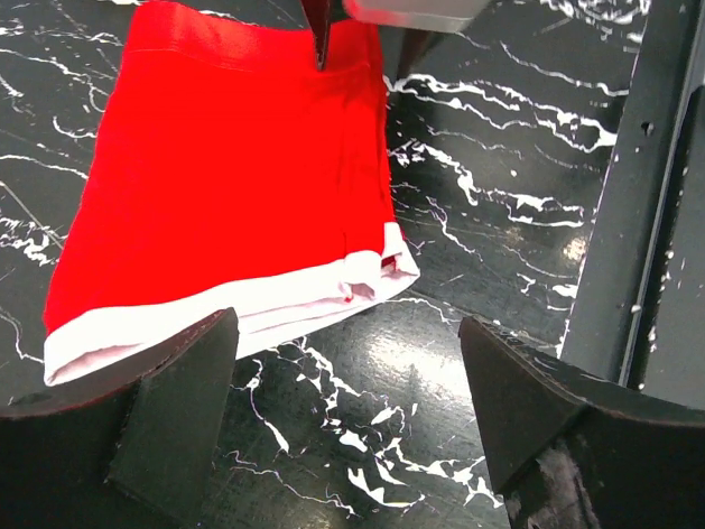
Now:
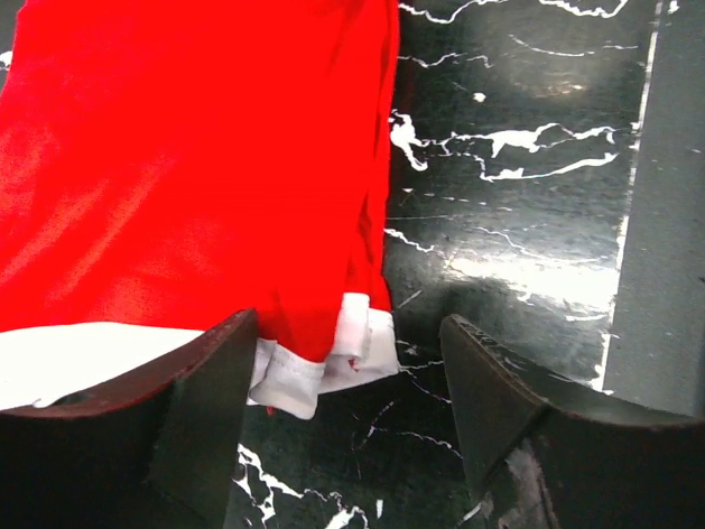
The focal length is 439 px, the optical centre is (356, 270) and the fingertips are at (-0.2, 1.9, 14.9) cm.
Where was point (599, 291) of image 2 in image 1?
[566, 295]
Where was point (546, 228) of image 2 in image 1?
[541, 253]
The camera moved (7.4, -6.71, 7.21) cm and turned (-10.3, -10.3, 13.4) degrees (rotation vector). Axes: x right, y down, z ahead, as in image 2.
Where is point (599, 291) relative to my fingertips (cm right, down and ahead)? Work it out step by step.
Same point in image 1: (566, 295)
Lens distortion: small
Corrected for the turn = (566, 295) rotated by (10.3, 10.3, -13.4) degrees = (668, 148)
Parallax in y = 148 - 291 = -143 px
Pixels from centre = 148 - 270 = -122 px
Depth = (focal length · move down - pixels from centre · move ahead) / parallax = (439 · (-6.71) - (-122) · 7.21) / (-143) = (-2945.69 - (-879.62)) / (-143) = -2066.07 / (-143) = 14.4 cm
Right of the camera = (x - centre x) · depth / focal length = (599 - 356) · 14.4 / 439 = 8.0 cm
Down from the camera = (y - centre y) · depth / focal length = (291 - 270) · 14.4 / 439 = 0.7 cm
Offset = (right, down, depth) - fingertips = (8.0, 0.7, 14.4) - (-0.2, 1.9, 14.9) = (8.2, -1.2, -0.5) cm
Between the fingers? no
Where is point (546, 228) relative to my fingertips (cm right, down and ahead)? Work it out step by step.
Same point in image 1: (541, 253)
Lens distortion: small
Corrected for the turn = (541, 253) rotated by (10.3, 10.3, -13.4) degrees = (630, 108)
Parallax in y = 108 - 228 = -120 px
Pixels from centre = 108 - 270 = -162 px
Depth = (focal length · move down - pixels from centre · move ahead) / parallax = (439 · (-6.71) - (-162) · 7.21) / (-120) = (-2945.69 - (-1168.02)) / (-120) = -1777.67 / (-120) = 14.8 cm
Right of the camera = (x - centre x) · depth / focal length = (546 - 356) · 14.8 / 439 = 6.4 cm
Down from the camera = (y - centre y) · depth / focal length = (228 - 270) · 14.8 / 439 = -1.4 cm
Offset = (right, down, depth) - fingertips = (6.4, -1.4, 14.8) - (-0.2, 1.9, 14.9) = (6.6, -3.3, -0.1) cm
Between the fingers? no
